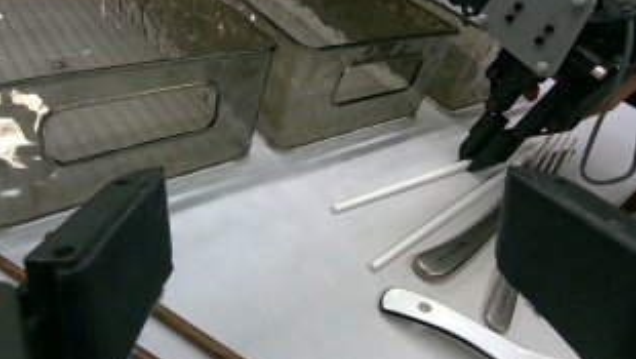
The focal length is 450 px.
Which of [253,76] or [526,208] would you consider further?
[253,76]

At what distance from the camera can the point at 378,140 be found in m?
0.333

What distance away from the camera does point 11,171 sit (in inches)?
6.99

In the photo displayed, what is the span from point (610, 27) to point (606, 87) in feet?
0.123

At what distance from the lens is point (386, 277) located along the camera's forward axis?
0.783 feet

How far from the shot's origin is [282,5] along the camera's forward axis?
1.567 feet

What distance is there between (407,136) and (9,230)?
26.6 centimetres

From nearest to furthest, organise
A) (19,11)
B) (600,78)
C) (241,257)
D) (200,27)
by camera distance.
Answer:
(241,257)
(600,78)
(200,27)
(19,11)

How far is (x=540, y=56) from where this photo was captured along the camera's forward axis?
238mm

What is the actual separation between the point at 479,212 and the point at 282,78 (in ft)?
0.516

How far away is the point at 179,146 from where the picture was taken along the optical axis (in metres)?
0.231

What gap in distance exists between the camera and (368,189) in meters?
0.289

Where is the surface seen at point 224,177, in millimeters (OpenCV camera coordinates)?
(-55, -1, 261)

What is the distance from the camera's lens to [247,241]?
0.231 meters

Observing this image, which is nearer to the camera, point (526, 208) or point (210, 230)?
point (526, 208)

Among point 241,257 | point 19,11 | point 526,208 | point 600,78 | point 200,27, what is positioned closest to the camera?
point 526,208

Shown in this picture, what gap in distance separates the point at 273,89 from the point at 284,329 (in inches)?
5.54

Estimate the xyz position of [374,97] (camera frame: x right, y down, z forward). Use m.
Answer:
(0.040, -0.058, 0.315)

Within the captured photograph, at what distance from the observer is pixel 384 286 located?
0.234 metres

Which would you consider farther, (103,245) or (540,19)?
(540,19)

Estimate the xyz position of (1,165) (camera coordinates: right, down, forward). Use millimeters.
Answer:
(-128, -6, 173)

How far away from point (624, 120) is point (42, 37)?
0.562 metres
